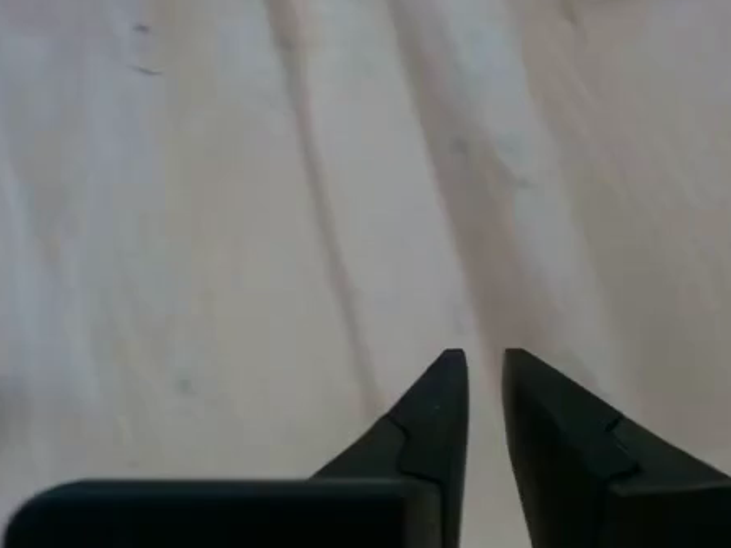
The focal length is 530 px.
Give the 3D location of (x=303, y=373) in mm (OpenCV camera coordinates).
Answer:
(-22, 36, 193)

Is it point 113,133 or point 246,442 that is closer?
point 246,442

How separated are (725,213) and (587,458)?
16.2 cm

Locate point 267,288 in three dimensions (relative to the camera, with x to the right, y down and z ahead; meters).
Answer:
(-0.035, 0.005, 0.202)

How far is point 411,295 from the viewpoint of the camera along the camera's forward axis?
192 mm

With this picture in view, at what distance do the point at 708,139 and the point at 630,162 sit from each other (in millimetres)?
31

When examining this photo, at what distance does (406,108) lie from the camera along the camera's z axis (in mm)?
206

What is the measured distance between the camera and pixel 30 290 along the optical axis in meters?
0.22

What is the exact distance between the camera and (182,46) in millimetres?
227

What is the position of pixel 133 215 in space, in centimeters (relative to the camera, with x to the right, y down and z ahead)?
(-8.9, -2.3, 21.6)

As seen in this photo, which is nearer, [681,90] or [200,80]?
[681,90]

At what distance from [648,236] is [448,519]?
0.511ft

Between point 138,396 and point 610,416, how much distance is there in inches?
6.97

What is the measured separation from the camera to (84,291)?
0.21 metres

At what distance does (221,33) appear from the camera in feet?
0.74

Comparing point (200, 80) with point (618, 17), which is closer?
point (618, 17)

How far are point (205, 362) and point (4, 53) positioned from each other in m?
0.16

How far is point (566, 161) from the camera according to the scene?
0.19m

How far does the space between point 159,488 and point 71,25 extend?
257 mm

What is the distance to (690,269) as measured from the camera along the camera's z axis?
0.18 meters

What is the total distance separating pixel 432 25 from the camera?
0.21 m
